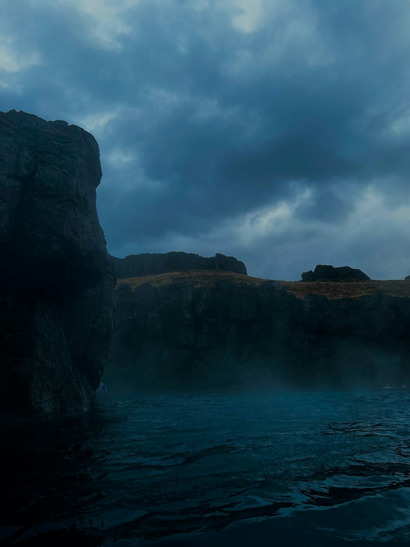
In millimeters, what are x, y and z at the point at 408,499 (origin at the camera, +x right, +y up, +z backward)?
(4367, -4856, -7629)

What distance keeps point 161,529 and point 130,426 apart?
11120 millimetres

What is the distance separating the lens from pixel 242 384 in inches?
1886

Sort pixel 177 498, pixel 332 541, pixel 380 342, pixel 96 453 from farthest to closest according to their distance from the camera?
1. pixel 380 342
2. pixel 96 453
3. pixel 177 498
4. pixel 332 541

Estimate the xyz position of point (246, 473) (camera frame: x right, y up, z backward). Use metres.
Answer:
(1.09, -5.29, -9.38)

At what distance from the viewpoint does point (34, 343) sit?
62.9ft

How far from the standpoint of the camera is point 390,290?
6500 centimetres

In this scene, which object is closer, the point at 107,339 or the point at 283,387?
the point at 107,339

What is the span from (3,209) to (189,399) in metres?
20.5

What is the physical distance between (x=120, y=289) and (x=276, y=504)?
49.4 metres

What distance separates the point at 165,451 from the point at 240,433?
12.6ft

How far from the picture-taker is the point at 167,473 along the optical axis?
9.40 m

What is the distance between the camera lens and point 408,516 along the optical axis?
22.5 feet

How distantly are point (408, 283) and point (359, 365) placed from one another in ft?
102

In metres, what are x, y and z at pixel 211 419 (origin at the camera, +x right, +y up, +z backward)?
(0.35, -7.60, -18.47)

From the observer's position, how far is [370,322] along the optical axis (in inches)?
1994

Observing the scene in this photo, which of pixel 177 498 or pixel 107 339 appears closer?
pixel 177 498

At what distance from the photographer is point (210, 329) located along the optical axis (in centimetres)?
5053

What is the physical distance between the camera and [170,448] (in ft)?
40.1

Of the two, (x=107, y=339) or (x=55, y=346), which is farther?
(x=107, y=339)

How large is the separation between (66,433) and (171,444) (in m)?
5.02

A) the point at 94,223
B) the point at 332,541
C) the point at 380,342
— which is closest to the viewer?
the point at 332,541

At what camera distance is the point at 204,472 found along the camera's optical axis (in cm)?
951
